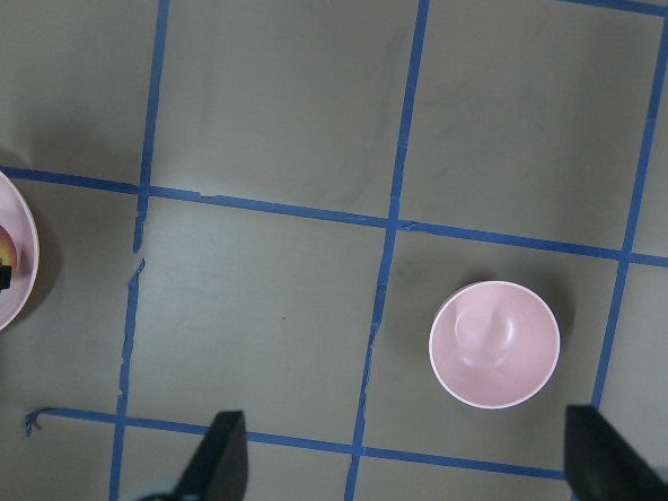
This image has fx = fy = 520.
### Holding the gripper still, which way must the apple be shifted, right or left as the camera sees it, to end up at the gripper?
right

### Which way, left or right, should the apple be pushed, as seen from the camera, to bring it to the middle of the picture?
right

